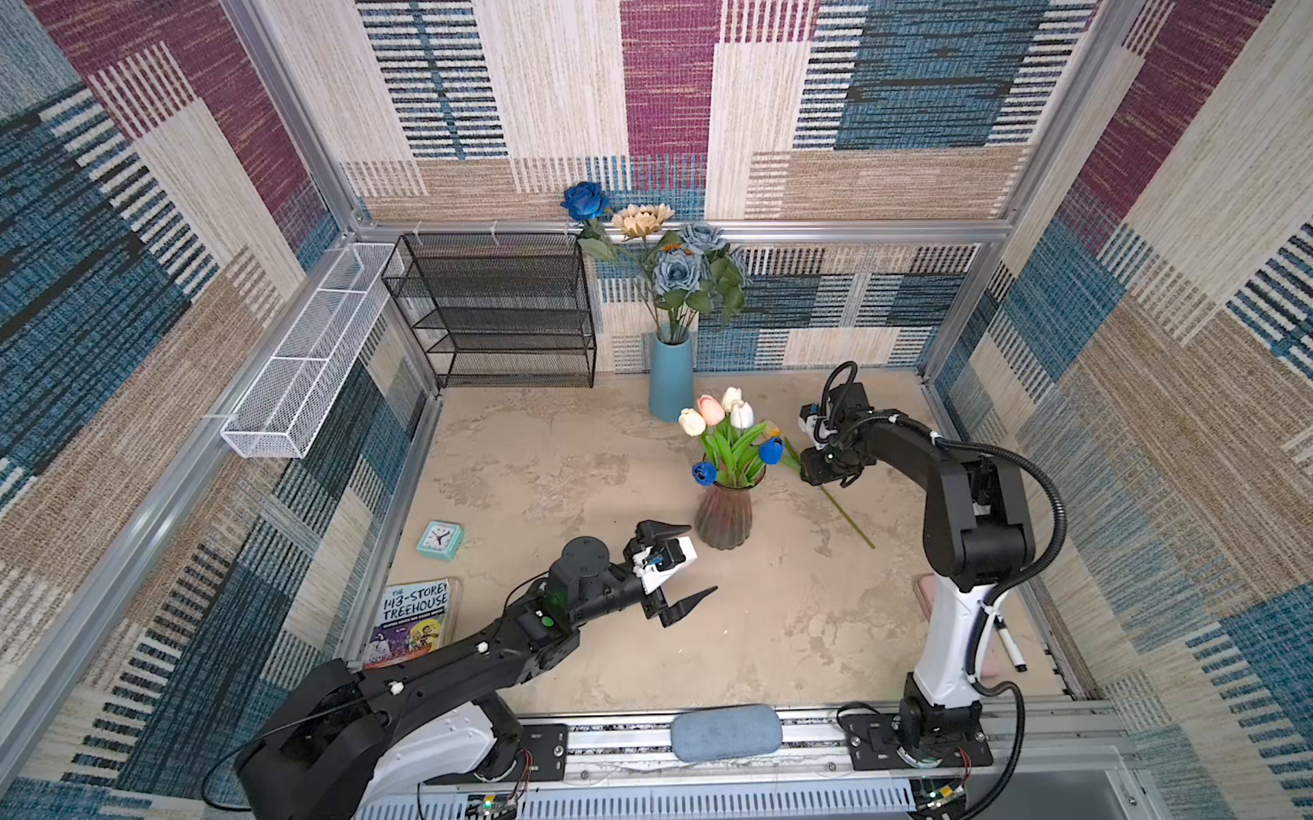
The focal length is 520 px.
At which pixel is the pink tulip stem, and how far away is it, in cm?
(712, 408), 77.1 cm
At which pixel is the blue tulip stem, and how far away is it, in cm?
(706, 473), 71.4 cm
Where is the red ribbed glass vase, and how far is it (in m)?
(725, 516), 0.986 m
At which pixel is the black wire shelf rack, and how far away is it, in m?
(489, 309), 1.130 m
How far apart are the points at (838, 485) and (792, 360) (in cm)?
45.6
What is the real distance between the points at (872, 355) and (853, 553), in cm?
53.7
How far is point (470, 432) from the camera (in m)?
1.134
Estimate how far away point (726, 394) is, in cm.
81.1
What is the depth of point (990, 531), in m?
0.557
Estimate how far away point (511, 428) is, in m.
1.146
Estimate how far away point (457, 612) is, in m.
0.876
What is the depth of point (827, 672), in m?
0.820
